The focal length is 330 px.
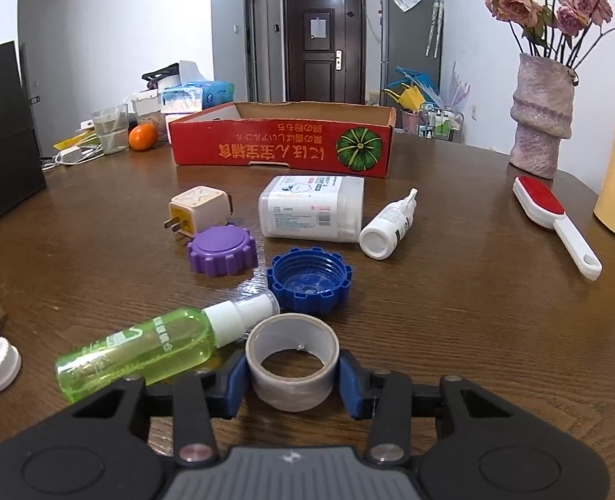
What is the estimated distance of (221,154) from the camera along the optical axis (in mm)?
453

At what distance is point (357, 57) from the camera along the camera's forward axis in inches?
160.63

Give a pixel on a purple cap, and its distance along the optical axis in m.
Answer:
(222, 248), 0.237 m

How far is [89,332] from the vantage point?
182 millimetres

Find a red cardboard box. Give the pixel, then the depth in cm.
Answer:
(282, 145), 42.4 cm

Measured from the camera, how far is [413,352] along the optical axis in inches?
6.93

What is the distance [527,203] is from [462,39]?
2212 millimetres

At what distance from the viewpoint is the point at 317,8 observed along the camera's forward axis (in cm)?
376.0

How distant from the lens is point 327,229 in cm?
25.8

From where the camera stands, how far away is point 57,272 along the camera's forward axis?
24.1 centimetres

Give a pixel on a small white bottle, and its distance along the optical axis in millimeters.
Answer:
[385,228], 245 millimeters

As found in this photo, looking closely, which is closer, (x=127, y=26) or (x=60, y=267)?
(x=60, y=267)

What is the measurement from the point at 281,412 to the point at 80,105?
4.124m

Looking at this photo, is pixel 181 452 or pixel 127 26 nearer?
pixel 181 452

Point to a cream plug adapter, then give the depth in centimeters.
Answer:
[198, 209], 26.9 centimeters

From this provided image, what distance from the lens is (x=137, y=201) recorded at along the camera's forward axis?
1.207ft

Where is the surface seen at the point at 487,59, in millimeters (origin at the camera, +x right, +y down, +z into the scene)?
(991, -1068, 1364)

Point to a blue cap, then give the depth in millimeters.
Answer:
(309, 282), 214 millimeters

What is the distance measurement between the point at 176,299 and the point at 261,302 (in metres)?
0.075

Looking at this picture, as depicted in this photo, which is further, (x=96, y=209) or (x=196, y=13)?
(x=196, y=13)

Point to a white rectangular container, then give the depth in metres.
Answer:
[311,209], 0.253 metres

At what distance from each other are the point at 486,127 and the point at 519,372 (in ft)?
5.627

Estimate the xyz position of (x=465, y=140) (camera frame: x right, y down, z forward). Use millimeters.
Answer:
(1006, -714, 1827)
